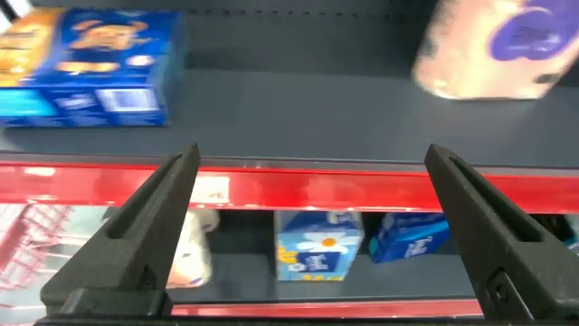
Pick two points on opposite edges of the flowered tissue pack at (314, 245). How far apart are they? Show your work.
Real size ≈ 13.8 cm
Opposite edges: (276, 245), (358, 245)
Size in the image = 358 - 276 = 82 px
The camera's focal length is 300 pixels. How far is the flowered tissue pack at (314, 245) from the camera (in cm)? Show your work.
Distance from the camera = focal length * real size / size in the image = 300 * 13.8 / 82 = 50.5 cm
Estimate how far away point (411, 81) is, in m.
0.361
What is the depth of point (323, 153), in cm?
28.0
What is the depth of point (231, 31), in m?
0.413
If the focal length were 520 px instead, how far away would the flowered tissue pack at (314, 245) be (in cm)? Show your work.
Distance from the camera = focal length * real size / size in the image = 520 * 13.8 / 82 = 87.5 cm
